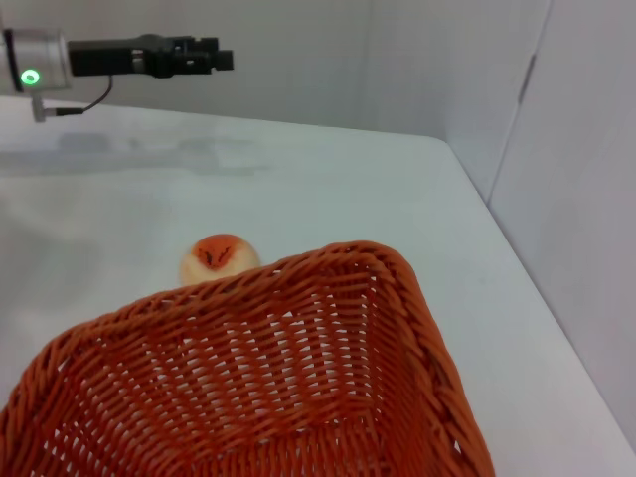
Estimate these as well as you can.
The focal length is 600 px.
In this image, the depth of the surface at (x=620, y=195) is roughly 17.8 inches.
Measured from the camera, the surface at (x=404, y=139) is 32.2 inches away.
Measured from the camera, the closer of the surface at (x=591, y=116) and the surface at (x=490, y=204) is the surface at (x=591, y=116).
